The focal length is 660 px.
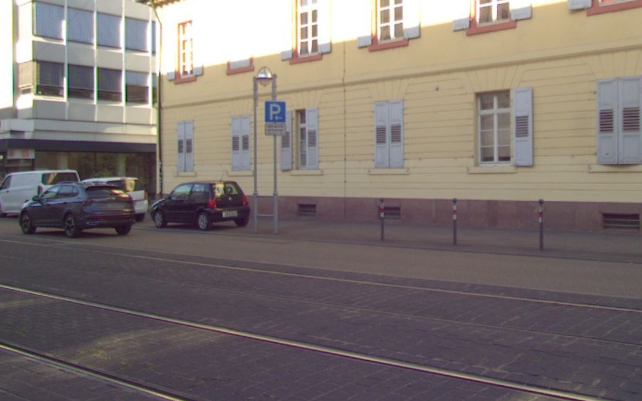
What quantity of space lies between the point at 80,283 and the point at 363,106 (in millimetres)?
12885

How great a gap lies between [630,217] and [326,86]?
10.4 meters

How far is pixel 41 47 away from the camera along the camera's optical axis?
3770 centimetres

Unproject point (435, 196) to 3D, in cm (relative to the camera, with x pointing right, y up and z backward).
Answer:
(333, 11, -1894)

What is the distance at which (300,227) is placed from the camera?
65.8ft

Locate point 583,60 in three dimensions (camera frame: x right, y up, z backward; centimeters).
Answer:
(647, 335, -1573)

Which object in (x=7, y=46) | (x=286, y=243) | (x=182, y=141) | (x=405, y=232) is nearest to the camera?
(x=286, y=243)

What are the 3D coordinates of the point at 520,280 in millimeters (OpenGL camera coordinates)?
(2880, -1124, -9416)

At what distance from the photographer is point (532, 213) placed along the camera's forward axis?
55.3ft

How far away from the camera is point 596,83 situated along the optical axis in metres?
15.6

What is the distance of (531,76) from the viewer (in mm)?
16710

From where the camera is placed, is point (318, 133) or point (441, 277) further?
point (318, 133)

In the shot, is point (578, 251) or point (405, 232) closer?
point (578, 251)

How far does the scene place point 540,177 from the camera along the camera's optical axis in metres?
16.7

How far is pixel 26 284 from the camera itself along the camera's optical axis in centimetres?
943

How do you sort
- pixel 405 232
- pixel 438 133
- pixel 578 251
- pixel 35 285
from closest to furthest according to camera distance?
pixel 35 285 → pixel 578 251 → pixel 405 232 → pixel 438 133

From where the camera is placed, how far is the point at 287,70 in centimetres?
2300

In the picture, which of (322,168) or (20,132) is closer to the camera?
(322,168)

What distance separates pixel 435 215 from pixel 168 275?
10.5m

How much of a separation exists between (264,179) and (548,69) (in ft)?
36.7

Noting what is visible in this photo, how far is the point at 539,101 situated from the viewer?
16.6 meters

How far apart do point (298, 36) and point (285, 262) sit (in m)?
12.6

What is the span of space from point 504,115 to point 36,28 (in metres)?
29.4
